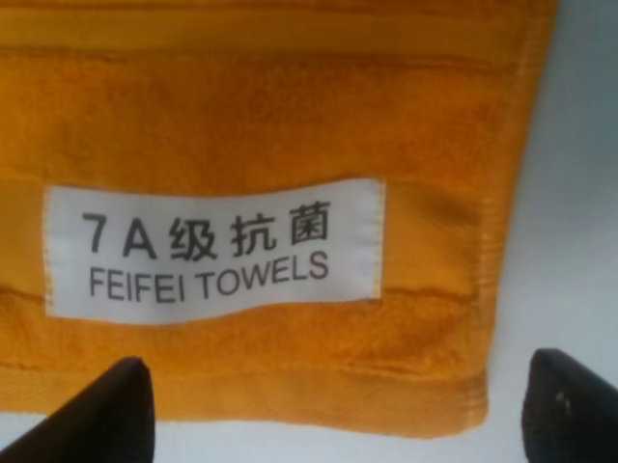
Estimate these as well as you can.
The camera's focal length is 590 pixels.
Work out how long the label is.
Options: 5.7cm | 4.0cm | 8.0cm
8.0cm
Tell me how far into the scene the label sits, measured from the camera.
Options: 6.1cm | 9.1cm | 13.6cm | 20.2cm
13.6cm
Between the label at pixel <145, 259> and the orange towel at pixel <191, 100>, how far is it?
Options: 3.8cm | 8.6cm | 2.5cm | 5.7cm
3.8cm
